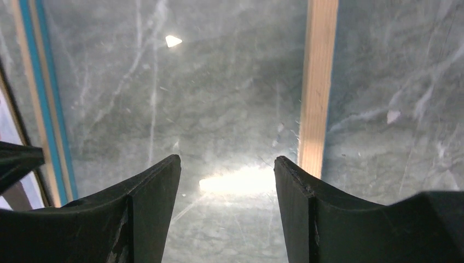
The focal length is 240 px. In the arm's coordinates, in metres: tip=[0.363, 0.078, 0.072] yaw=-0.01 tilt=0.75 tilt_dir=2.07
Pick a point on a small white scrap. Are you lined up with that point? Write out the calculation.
Small white scrap: at (173, 41)
Where the gripper would land if lowered straight down: (259, 137)
Gap right in the picture ≈ -0.084 m
Gap up in the picture ≈ 0.082 m
Picture right, in the arm's axes = (cos(yaw), sin(yaw)) = (cos(-0.01), sin(-0.01)) = (1.000, -0.010)
Picture up, in the arm's axes = (-sin(yaw), cos(yaw)) = (0.010, 1.000)
Move = gap right × picture right + gap up × picture up = -0.084 × (1.000, -0.010) + 0.082 × (0.010, 1.000) = (-0.083, 0.083) m
Goal = tip + move = (0.363, 0.078) + (-0.083, 0.083) = (0.280, 0.161) m
Length of the move = √((-0.083)² + 0.083²) = 0.117 m
Lined up (within 0.02 m)? 0.117 ≥ 0.02, so no
